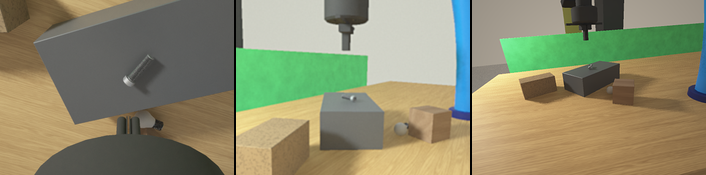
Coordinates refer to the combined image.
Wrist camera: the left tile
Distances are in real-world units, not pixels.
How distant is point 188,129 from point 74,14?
22.8cm

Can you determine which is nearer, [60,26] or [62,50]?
[62,50]

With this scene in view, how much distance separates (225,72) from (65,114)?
22.7cm

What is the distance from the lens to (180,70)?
235 millimetres

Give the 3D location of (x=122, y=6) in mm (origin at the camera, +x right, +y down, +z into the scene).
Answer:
(6, -87, 254)

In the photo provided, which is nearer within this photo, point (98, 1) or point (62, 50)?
point (62, 50)

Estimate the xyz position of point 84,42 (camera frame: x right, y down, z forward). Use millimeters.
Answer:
(-31, -43, 227)

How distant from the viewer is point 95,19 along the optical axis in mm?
236

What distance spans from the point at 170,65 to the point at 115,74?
5.7cm

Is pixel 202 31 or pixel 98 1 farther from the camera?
pixel 98 1

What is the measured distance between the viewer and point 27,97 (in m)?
0.342

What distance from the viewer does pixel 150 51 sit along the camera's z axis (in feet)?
0.746

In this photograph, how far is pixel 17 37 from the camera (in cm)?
29.8

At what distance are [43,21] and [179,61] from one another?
0.167 m

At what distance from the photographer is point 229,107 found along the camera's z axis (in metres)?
0.330

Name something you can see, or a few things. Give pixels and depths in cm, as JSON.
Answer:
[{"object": "bolt", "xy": [138, 71], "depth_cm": 22.8}, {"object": "bulb", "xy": [148, 120], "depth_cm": 32.3}, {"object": "box", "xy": [166, 27], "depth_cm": 21.5}]

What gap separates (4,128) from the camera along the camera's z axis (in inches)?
14.74

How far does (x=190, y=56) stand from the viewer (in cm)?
22.7
